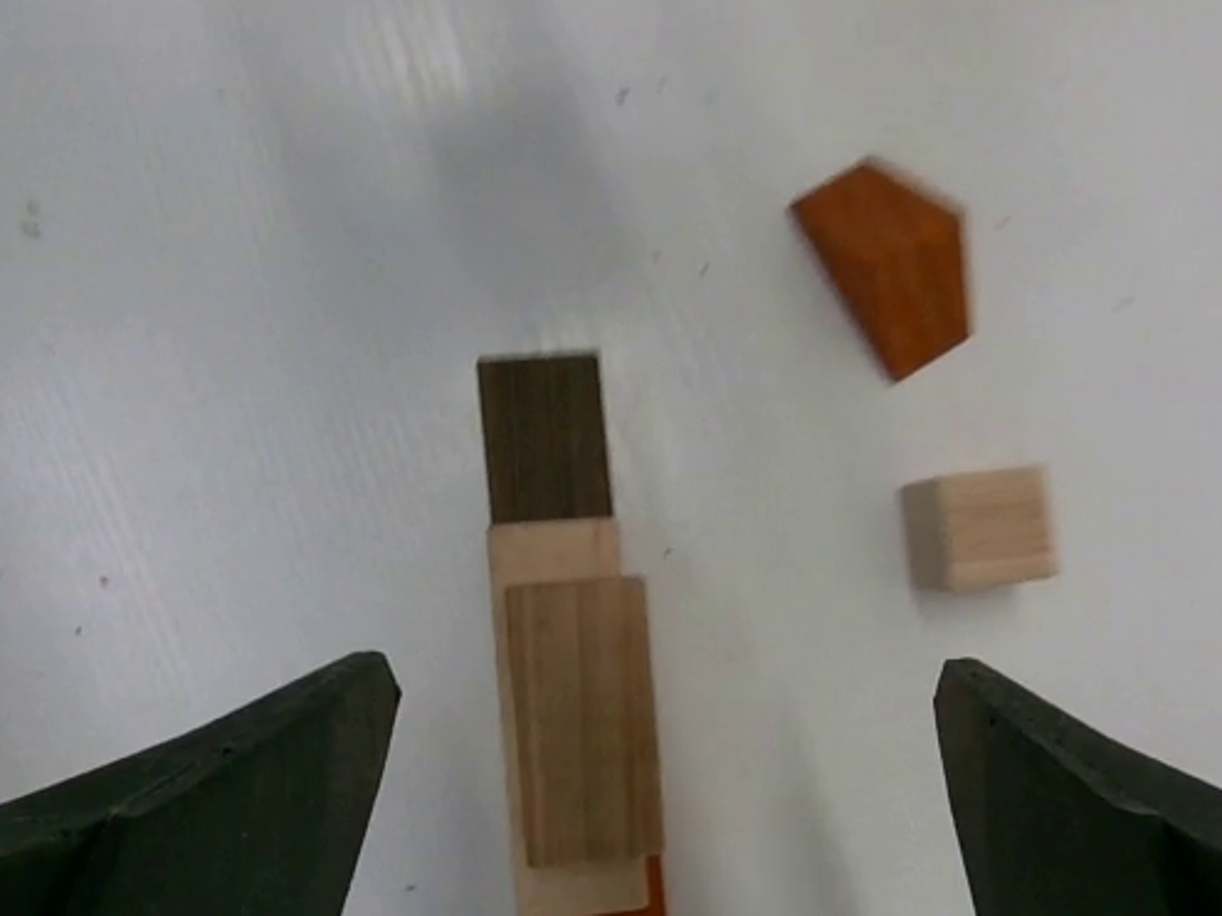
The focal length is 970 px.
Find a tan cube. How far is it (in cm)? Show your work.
Location: (978, 527)
Endpoints: (907, 541), (1053, 521)
Size in the image = √((1053 - 907)² + (541 - 521)²) = 147 px
True size ≈ 3.9 cm
Depth = focal length × true size / size in the image = 970 × 3.9 / 147 = 25.7 cm
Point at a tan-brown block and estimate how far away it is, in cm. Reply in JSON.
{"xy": [583, 722], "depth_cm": 19.7}
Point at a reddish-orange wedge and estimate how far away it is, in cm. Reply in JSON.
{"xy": [887, 262], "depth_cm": 24.5}
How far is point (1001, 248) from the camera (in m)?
0.279
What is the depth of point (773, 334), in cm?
26.9
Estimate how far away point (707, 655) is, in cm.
26.6
